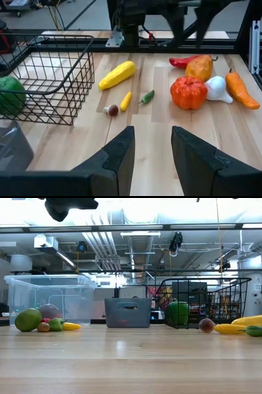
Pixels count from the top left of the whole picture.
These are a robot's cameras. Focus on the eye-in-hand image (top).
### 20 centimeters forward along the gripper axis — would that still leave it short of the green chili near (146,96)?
yes

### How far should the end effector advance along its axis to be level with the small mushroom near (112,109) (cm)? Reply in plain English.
The small mushroom near (112,109): 27.4 centimeters.

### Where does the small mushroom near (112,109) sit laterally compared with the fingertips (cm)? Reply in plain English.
Close to 6.6 centimeters left.

